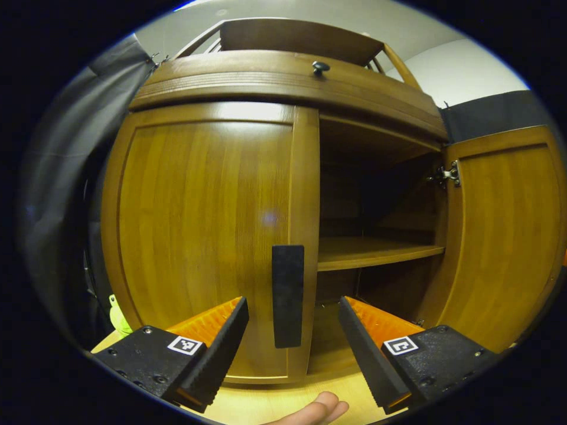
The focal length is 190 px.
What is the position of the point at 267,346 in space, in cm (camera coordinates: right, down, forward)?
(-2.5, 20.2, 19.1)

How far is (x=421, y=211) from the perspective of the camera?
0.319 metres

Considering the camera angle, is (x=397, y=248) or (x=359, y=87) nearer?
(x=359, y=87)

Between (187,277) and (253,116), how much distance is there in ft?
0.713

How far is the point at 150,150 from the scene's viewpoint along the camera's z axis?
169 mm

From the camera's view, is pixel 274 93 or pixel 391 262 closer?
pixel 274 93

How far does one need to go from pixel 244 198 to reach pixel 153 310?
203 mm

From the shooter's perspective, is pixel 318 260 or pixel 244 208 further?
pixel 318 260

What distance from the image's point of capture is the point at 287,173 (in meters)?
0.198

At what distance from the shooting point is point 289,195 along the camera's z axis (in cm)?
19.8

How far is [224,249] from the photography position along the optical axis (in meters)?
0.185

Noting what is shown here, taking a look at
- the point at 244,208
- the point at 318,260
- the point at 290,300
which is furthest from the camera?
the point at 318,260

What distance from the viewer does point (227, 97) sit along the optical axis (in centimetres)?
18.6

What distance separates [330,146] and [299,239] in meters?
0.252

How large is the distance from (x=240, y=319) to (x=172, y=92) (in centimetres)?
30.2

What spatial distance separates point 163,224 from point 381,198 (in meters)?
0.506

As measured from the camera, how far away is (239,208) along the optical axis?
0.619 feet

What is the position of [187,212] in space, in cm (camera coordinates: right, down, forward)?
(-10.0, 0.0, 17.8)

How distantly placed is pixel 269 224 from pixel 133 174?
17.5 cm

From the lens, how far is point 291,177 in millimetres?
198

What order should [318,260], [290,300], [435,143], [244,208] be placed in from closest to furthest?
[290,300] → [244,208] → [318,260] → [435,143]

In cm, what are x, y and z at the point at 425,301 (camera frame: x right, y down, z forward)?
(29.0, 21.0, 26.5)

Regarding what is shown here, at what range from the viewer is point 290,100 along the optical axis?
0.658ft
